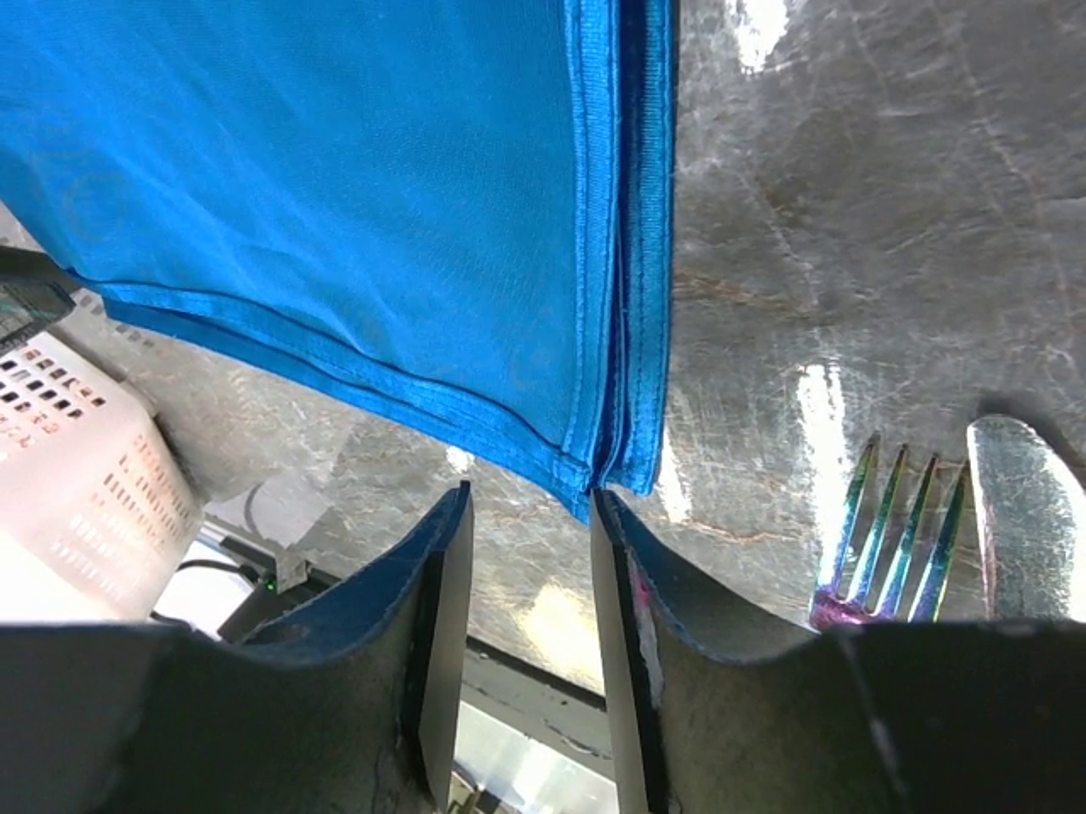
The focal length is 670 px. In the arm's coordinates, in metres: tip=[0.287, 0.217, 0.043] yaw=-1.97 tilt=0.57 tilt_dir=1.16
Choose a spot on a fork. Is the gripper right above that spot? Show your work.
Fork: at (925, 606)
Where the gripper would land: (582, 433)
Offset right in the image ≈ 0.085 m
Offset up in the image ≈ -0.014 m
Image right, in the arm's axes = (cos(yaw), sin(yaw)) = (cos(-1.97), sin(-1.97)) = (-0.389, -0.921)
Image up, in the arm's axes = (-sin(yaw), cos(yaw)) = (0.921, -0.389)
Move = offset right × image right + offset up × image up = 0.085 × (-0.389, -0.921) + (-0.014) × (0.921, -0.389) = (-0.046, -0.073) m
Target = tip + move = (0.287, 0.217) + (-0.046, -0.073) = (0.241, 0.144) m
Distance to move = √((-0.046)² + (-0.073)²) = 0.086 m
Lined up (within 0.02 m)? 0.086 ≥ 0.02, so no
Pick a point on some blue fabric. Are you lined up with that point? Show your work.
Blue fabric: at (397, 204)
Where the gripper would land: (582, 433)
Offset right in the image ≈ -0.053 m
Offset up in the image ≈ 0.043 m
Image right, in the arm's axes = (cos(yaw), sin(yaw)) = (cos(-1.97), sin(-1.97)) = (-0.389, -0.921)
Image up, in the arm's axes = (-sin(yaw), cos(yaw)) = (0.921, -0.389)
Move = offset right × image right + offset up × image up = -0.053 × (-0.389, -0.921) + 0.043 × (0.921, -0.389) = (0.060, 0.032) m
Target = tip + move = (0.287, 0.217) + (0.060, 0.032) = (0.347, 0.249) m
Distance to move = √(0.060² + 0.032²) = 0.068 m
Lined up (within 0.02 m)? 0.068 ≥ 0.02, so no
